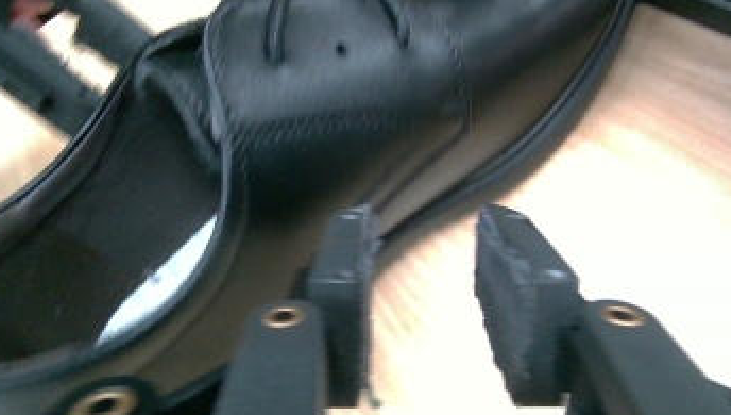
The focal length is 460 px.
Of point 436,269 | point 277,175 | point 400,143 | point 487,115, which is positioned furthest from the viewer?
point 436,269

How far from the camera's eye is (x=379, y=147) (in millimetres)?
123

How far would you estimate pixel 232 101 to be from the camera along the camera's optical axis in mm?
104

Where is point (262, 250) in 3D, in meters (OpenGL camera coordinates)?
(-0.025, -0.010, -0.112)

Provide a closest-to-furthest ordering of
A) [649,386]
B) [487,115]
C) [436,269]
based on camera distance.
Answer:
[649,386] < [487,115] < [436,269]

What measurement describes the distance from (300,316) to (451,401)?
98 millimetres

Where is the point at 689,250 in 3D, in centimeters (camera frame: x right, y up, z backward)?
(10.8, -1.4, -14.7)

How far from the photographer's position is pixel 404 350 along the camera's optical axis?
163mm

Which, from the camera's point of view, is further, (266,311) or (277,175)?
(277,175)

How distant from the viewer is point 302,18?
0.388 feet

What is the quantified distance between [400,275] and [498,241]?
0.094m

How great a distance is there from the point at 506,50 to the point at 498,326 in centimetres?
9.7

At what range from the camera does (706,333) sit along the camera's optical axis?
0.134m

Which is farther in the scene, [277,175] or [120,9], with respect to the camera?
[120,9]

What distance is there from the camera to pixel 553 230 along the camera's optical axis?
0.545 ft

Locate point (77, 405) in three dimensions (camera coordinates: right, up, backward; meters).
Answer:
(-0.037, -0.026, -0.060)

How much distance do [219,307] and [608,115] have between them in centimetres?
16.1

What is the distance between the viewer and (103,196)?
0.502 ft

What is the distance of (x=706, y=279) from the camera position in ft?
0.463

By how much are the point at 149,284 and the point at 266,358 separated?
0.380 feet

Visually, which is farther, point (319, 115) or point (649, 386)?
point (319, 115)

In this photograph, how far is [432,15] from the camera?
13.8 cm
